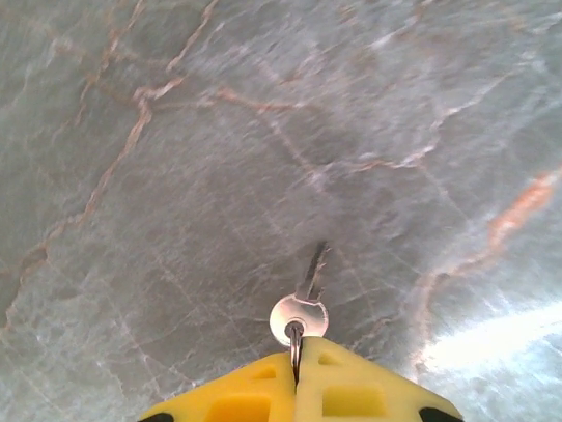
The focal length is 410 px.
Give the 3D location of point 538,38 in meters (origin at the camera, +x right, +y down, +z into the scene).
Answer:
(0.066, -0.044, 0.101)

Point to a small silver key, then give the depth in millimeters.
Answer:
(312, 272), 114 millimeters

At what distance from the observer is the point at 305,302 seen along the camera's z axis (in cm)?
11.4

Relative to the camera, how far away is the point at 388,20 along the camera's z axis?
0.105m

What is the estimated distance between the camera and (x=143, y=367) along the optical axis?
123 millimetres

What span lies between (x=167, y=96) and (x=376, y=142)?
5.9 centimetres

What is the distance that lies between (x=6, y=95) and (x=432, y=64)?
0.396 feet

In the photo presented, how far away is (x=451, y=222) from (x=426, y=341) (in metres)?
0.034

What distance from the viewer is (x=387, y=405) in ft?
0.202

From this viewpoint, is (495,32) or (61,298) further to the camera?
(61,298)

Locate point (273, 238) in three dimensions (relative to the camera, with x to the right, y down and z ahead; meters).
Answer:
(-0.002, 0.008, 0.114)

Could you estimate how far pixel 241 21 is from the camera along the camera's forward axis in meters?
0.110

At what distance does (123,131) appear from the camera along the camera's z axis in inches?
4.60

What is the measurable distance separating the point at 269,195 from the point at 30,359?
3.58 inches

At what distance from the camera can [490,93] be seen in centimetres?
10.4

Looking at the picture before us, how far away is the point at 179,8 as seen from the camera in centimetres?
11.2
